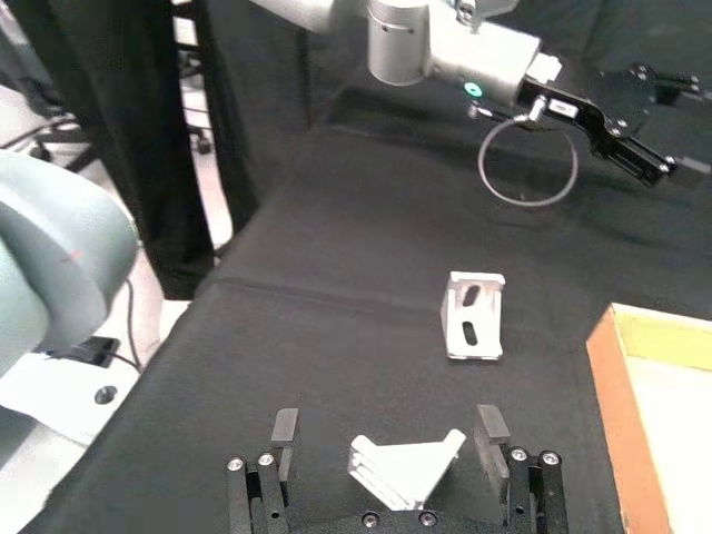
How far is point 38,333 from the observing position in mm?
323

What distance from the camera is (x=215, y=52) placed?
907 mm

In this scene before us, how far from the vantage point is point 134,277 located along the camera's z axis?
129.5 cm

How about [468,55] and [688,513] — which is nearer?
[688,513]

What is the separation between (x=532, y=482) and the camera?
13.2 centimetres

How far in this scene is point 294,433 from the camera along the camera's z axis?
144 millimetres

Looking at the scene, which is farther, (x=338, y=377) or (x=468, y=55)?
(x=468, y=55)

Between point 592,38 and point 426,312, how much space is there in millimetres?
715

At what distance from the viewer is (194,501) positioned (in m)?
0.215

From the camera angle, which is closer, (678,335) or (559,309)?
(678,335)

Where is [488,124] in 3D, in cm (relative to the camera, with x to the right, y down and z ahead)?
(16.7, -18.0, 54.6)

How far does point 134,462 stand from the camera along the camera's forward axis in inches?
8.87

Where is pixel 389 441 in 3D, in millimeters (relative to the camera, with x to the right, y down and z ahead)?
(19, 97, 244)

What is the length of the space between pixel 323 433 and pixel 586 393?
0.548 ft

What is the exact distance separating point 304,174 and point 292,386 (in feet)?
0.780

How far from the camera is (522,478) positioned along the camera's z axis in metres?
0.128

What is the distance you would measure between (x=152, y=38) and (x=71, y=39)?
11.9 cm

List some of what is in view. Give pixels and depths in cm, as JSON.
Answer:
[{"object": "box wall", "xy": [616, 422], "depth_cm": 24.6}]
